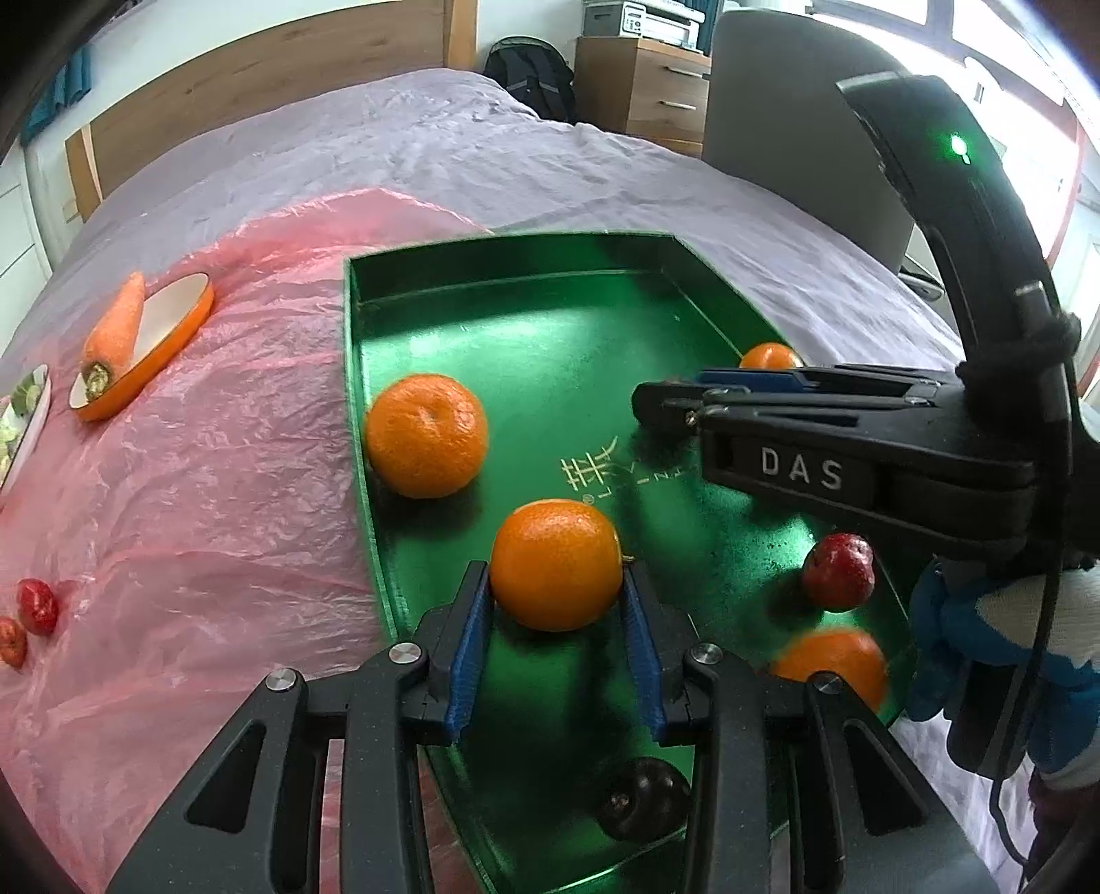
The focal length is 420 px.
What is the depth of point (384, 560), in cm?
12.7
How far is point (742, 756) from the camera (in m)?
0.050
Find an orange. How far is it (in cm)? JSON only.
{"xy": [555, 563], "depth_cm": 10.5}
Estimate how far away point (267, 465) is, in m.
0.153
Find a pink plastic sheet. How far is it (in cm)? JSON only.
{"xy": [192, 529], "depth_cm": 12.9}
